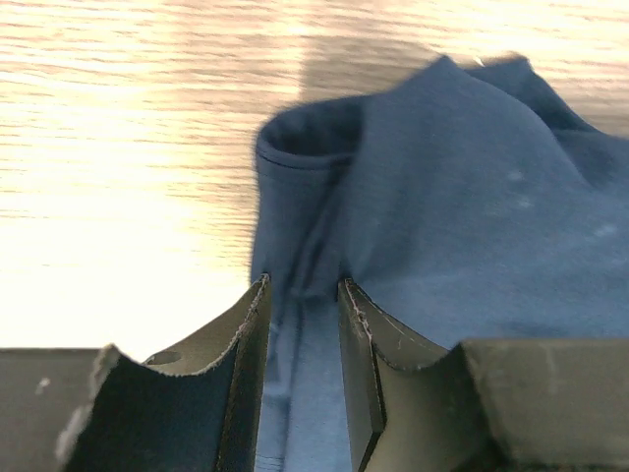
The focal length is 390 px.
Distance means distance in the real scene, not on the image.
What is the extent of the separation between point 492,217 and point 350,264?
5.5cm

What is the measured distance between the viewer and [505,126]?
0.422ft

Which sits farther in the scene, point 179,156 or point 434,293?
point 434,293

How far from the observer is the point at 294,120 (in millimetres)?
131

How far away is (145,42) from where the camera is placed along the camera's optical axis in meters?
0.121

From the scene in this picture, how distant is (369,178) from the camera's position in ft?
0.442

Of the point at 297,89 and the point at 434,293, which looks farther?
the point at 434,293

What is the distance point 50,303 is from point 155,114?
95mm

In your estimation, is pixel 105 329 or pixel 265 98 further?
pixel 105 329

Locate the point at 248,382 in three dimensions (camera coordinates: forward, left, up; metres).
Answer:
(0.083, 0.015, -0.031)

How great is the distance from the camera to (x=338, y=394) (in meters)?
0.174

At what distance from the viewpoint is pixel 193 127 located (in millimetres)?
133

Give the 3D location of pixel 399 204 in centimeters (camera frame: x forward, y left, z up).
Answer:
(13.9, -3.0, 1.2)

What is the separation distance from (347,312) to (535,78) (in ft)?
0.330

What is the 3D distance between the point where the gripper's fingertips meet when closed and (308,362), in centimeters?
3.9

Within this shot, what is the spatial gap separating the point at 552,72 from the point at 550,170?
3.3 centimetres

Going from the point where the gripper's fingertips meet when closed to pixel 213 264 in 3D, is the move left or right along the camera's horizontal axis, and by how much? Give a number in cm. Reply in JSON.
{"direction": "left", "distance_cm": 3.8}

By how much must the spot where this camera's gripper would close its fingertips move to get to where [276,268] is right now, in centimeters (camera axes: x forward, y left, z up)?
(0.2, 1.2, 0.6)

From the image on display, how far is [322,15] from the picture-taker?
0.395ft

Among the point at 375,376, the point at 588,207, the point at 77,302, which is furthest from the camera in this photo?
the point at 77,302

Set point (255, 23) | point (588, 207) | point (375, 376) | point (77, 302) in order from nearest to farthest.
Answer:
point (375, 376), point (255, 23), point (588, 207), point (77, 302)

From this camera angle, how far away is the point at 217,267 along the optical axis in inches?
6.20

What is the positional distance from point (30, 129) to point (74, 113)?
0.055ft

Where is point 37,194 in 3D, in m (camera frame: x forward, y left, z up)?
(0.141, 0.102, 0.016)

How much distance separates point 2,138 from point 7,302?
7.1 centimetres

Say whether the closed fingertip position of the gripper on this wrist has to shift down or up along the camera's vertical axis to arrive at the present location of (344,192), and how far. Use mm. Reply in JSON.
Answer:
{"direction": "up", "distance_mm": 35}

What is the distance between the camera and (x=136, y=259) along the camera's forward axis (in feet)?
0.506
